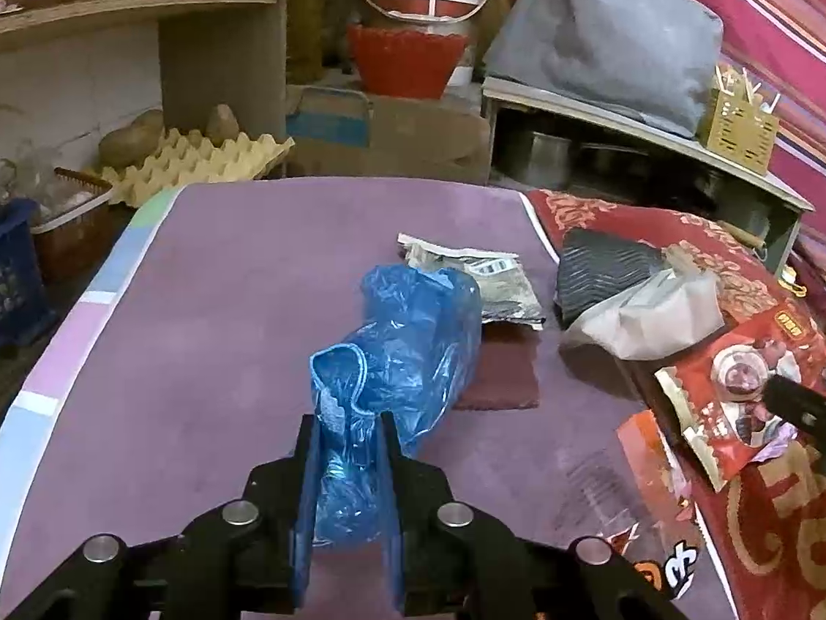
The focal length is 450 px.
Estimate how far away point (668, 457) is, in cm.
19.2
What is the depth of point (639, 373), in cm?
24.5
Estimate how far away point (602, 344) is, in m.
0.21
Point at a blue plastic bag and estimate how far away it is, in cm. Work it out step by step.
Position in the image: (409, 361)
Endpoints: (310, 360), (429, 431)
Span in the image = √((429 − 310)² + (431 − 360)²) = 139 px
Real span ≈ 4.4 cm
Distance = focal length × real span / span in the image = 450 × 4.4 / 139 = 14.2 cm
